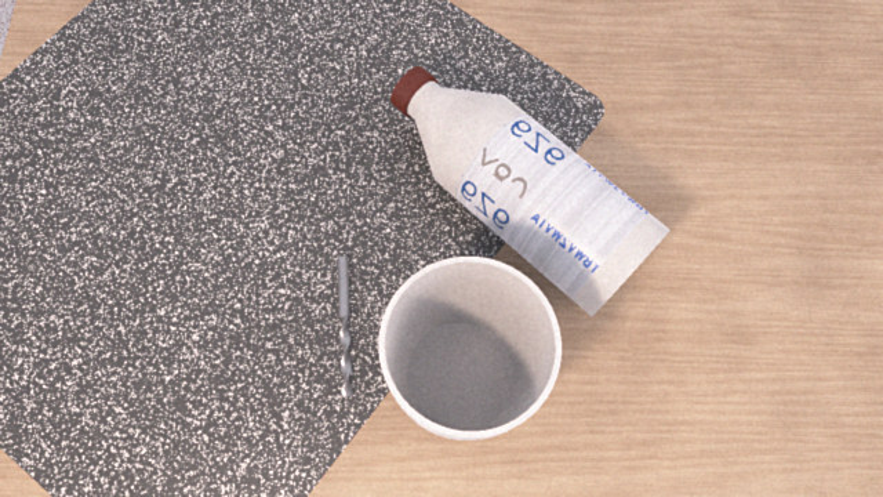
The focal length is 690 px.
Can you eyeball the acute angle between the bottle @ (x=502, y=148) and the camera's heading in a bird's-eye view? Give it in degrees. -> about 50°
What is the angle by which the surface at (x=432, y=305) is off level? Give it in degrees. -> about 84°
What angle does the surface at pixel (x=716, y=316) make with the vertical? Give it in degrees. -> about 90°
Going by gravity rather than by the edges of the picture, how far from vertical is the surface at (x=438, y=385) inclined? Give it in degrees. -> about 90°
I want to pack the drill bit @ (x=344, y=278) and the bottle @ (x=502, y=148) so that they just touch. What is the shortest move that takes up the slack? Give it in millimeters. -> about 73 millimetres
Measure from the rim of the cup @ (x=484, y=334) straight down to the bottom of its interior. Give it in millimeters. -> about 95 millimetres
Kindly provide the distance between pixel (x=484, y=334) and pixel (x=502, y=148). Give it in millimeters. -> about 112 millimetres
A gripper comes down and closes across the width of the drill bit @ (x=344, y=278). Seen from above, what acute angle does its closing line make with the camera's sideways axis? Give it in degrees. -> about 7°
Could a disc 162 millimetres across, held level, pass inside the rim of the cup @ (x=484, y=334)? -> no
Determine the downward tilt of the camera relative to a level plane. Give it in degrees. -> about 71°
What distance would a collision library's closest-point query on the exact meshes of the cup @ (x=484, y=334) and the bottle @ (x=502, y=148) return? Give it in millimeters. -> about 35 millimetres
